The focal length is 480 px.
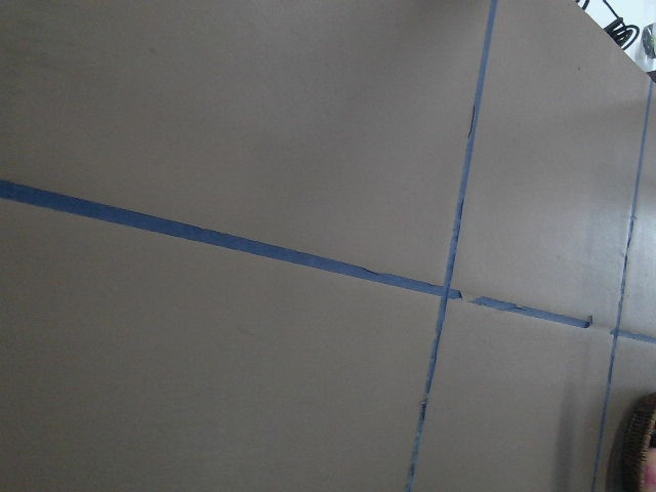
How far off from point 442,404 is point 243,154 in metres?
0.323

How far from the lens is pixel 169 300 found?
0.318 m

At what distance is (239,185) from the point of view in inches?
13.53

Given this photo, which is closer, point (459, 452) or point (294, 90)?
point (294, 90)

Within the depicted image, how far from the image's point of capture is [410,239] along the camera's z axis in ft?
1.474

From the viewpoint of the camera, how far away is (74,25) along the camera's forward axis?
277 mm

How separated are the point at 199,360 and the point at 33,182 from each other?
15.2cm

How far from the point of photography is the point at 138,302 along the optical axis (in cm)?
30.6

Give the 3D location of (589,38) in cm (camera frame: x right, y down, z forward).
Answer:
(34.6, -27.9, 62.8)

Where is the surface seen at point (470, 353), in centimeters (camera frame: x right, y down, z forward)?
(15.3, 11.2, 51.4)

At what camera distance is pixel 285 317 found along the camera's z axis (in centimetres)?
37.2

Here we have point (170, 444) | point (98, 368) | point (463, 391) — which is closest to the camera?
point (98, 368)

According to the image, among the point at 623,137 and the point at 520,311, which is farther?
the point at 623,137

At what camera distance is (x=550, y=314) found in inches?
23.89

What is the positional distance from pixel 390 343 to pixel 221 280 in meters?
0.179

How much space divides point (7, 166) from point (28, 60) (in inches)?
2.37

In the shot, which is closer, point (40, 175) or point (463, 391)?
point (40, 175)

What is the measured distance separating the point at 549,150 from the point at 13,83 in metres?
0.551

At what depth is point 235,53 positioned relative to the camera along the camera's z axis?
1.105 ft

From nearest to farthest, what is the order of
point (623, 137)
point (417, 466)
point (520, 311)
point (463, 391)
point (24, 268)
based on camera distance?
point (24, 268)
point (417, 466)
point (463, 391)
point (520, 311)
point (623, 137)

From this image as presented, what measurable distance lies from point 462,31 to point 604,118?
0.313 metres

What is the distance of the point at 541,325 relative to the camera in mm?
595

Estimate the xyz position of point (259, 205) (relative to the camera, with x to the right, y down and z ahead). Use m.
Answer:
(-0.051, -0.032, 0.354)
